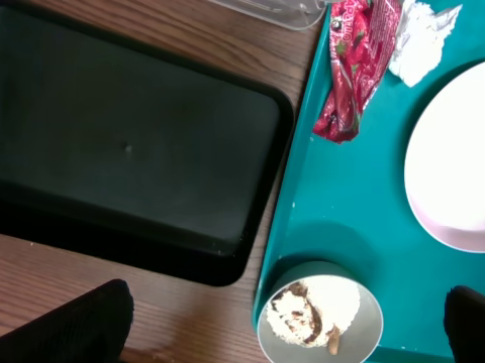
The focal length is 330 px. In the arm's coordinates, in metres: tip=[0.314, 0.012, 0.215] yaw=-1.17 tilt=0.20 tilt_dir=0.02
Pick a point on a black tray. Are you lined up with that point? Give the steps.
Black tray: at (130, 139)
Where the gripper would land: (271, 157)
Error right in the image ≈ -0.127 m
Error up in the image ≈ 0.016 m
Image right, in the arm's axes = (cos(yaw), sin(yaw)) = (cos(-1.17), sin(-1.17)) = (0.390, -0.921)
Image up, in the arm's axes = (-sin(yaw), cos(yaw)) = (0.921, 0.390)
Move = error right × image right + error up × image up = -0.127 × (0.390, -0.921) + 0.016 × (0.921, 0.390) = (-0.035, 0.123) m
New position = tip + move = (0.314, 0.012) + (-0.035, 0.123) = (0.279, 0.135) m
Distance to move = √((-0.035)² + 0.123²) = 0.128 m
Lined up (within 0.02 m)? 0.128 ≥ 0.02, so no
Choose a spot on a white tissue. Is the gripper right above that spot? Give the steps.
White tissue: at (424, 28)
Where the gripper would land: (271, 157)
Error right in the image ≈ 0.117 m
Error up in the image ≈ 0.108 m
Image right, in the arm's axes = (cos(yaw), sin(yaw)) = (cos(-1.17), sin(-1.17)) = (0.390, -0.921)
Image up, in the arm's axes = (-sin(yaw), cos(yaw)) = (0.921, 0.390)
Move = error right × image right + error up × image up = 0.117 × (0.390, -0.921) + 0.108 × (0.921, 0.390) = (0.145, -0.066) m
New position = tip + move = (0.314, 0.012) + (0.145, -0.066) = (0.459, -0.054) m
Distance to move = √(0.145² + (-0.066)²) = 0.159 m
Lined up (within 0.02 m)? 0.159 ≥ 0.02, so no
